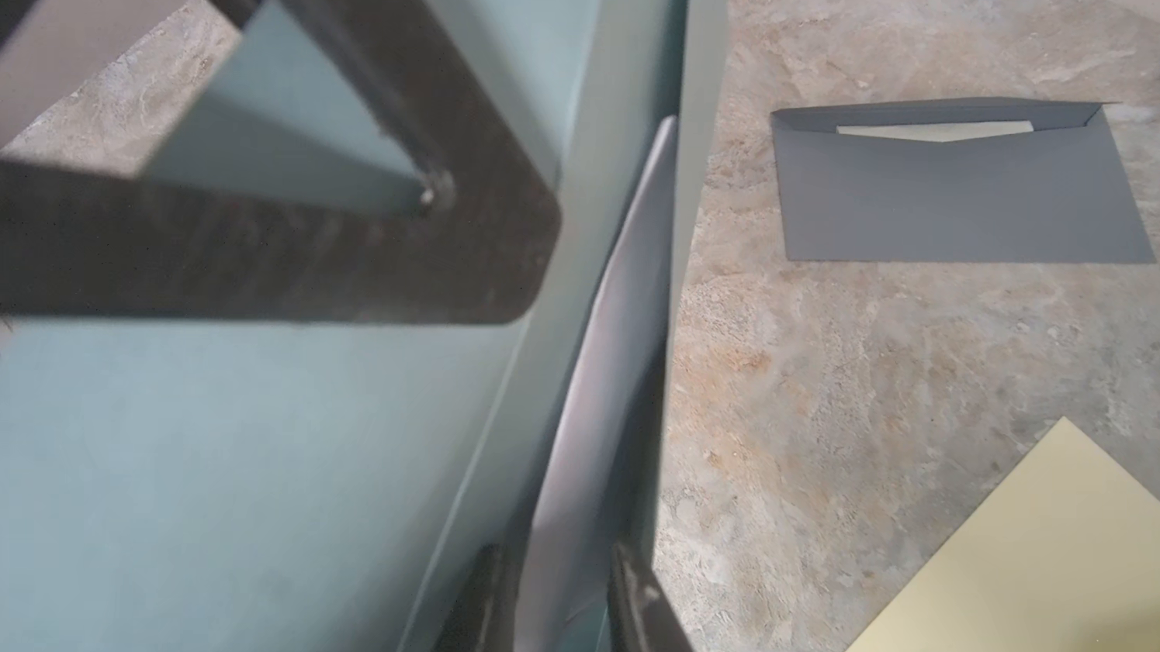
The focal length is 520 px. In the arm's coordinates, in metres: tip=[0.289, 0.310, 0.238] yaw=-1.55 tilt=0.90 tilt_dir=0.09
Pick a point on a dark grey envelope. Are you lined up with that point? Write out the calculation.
Dark grey envelope: pixel (1027, 195)
Going straight down, the gripper lands at: (592, 539)
Error right in the picture ≈ 0.294 m
Error up in the picture ≈ 0.197 m
Picture right, in the arm's axes = (cos(yaw), sin(yaw)) = (cos(-1.55), sin(-1.55)) = (0.021, -1.000)
Picture up, in the arm's axes = (-sin(yaw), cos(yaw)) = (1.000, 0.021)
Move = error right × picture right + error up × picture up = 0.294 × (0.021, -1.000) + 0.197 × (1.000, 0.021) = (0.203, -0.290) m
New position = tip + move = (0.289, 0.310) + (0.203, -0.290) = (0.492, 0.020) m
Length of the move = √(0.203² + (-0.290)²) = 0.354 m
Lined up (within 0.02 m)? 0.354 ≥ 0.02, so no
